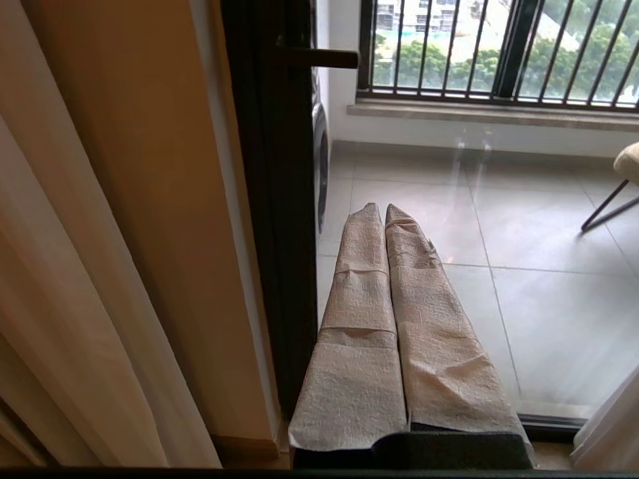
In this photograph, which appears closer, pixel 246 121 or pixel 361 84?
pixel 246 121

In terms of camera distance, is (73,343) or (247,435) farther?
(247,435)

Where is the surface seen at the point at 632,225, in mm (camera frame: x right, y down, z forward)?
(1299, -56, 1726)

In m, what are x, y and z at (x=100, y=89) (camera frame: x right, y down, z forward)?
(-0.264, -0.181, 0.553)

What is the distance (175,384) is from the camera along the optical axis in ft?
2.65

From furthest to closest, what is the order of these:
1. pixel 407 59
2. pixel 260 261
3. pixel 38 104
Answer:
pixel 407 59, pixel 260 261, pixel 38 104

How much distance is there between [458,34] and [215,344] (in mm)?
1679

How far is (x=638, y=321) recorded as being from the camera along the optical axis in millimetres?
1414

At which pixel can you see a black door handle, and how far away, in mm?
[318,58], 515 mm

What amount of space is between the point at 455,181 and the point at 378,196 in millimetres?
373

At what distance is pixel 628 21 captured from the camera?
1.71 m

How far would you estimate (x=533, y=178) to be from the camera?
1.95 m

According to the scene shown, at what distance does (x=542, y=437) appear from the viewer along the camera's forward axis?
1.17 m

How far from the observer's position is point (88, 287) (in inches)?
24.27

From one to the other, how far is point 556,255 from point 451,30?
104.1 centimetres

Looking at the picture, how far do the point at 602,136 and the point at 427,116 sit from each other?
2.610 ft

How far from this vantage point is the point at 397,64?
1.99 meters

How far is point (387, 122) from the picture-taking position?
203.2 cm
